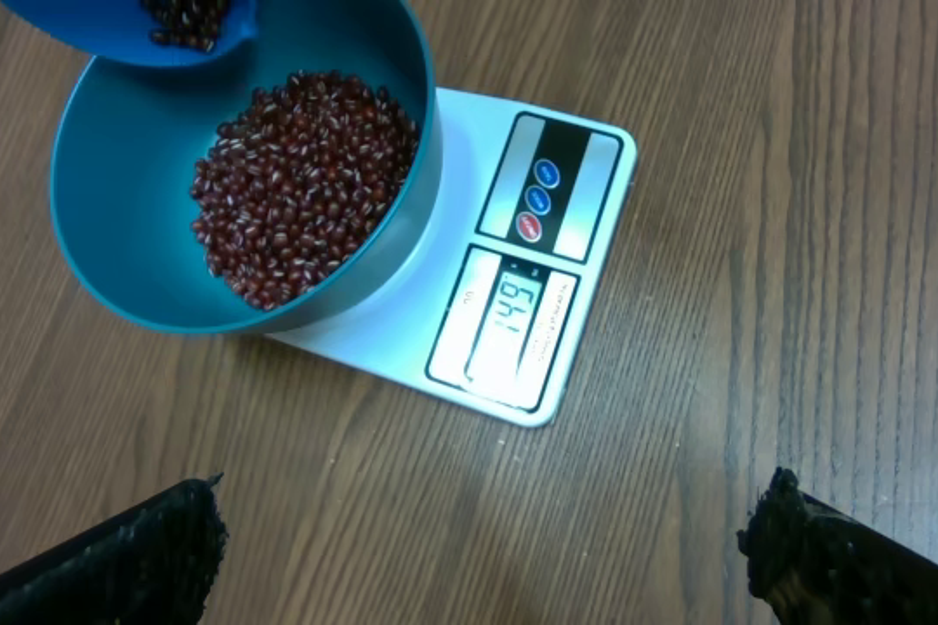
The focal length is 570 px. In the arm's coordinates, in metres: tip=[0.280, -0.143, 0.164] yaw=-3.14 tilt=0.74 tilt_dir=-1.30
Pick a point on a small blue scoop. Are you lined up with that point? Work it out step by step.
Small blue scoop: pixel (106, 26)
Spot straight below the gripper: (582, 478)
Offset right in the image ≈ -0.187 m
Offset up in the image ≈ 0.184 m
Image right, in the arm's axes = (cos(yaw), sin(yaw)) = (cos(-3.14), sin(-3.14)) = (-1.000, -0.002)
Image up, in the arm's axes = (-sin(yaw), cos(yaw)) = (0.002, -1.000)
Move = offset right × image right + offset up × image up = -0.187 × (-1.000, -0.002) + 0.184 × (0.002, -1.000) = (0.187, -0.184) m
Target = tip + move = (0.280, -0.143) + (0.187, -0.184) = (0.467, -0.327) m
Length of the move = √(0.187² + (-0.184)²) = 0.262 m
Lined up (within 0.02 m)? 0.262 ≥ 0.02, so no
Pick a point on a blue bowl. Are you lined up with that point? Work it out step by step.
Blue bowl: pixel (145, 113)
Spot straight below the gripper: (582, 478)
Offset right in the image ≈ -0.192 m
Offset up in the image ≈ 0.163 m
Image right, in the arm's axes = (cos(yaw), sin(yaw)) = (cos(-3.14), sin(-3.14)) = (-1.000, -0.002)
Image up, in the arm's axes = (-sin(yaw), cos(yaw)) = (0.002, -1.000)
Move = offset right × image right + offset up × image up = -0.192 × (-1.000, -0.002) + 0.163 × (0.002, -1.000) = (0.192, -0.163) m
Target = tip + move = (0.280, -0.143) + (0.192, -0.163) = (0.472, -0.306) m
Length of the move = √(0.192² + (-0.163)²) = 0.252 m
Lined up (within 0.02 m)? 0.252 ≥ 0.02, so no
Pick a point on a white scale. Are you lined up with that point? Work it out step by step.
White scale: pixel (466, 330)
Spot straight below the gripper: (582, 478)
Offset right in the image ≈ -0.051 m
Offset up in the image ≈ 0.067 m
Image right, in the arm's axes = (cos(yaw), sin(yaw)) = (cos(-3.14), sin(-3.14)) = (-1.000, -0.002)
Image up, in the arm's axes = (-sin(yaw), cos(yaw)) = (0.002, -1.000)
Move = offset right × image right + offset up × image up = -0.051 × (-1.000, -0.002) + 0.067 × (0.002, -1.000) = (0.051, -0.067) m
Target = tip + move = (0.280, -0.143) + (0.051, -0.067) = (0.331, -0.210) m
Length of the move = √(0.051² + (-0.067)²) = 0.084 m
Lined up (within 0.02 m)? 0.084 ≥ 0.02, so no
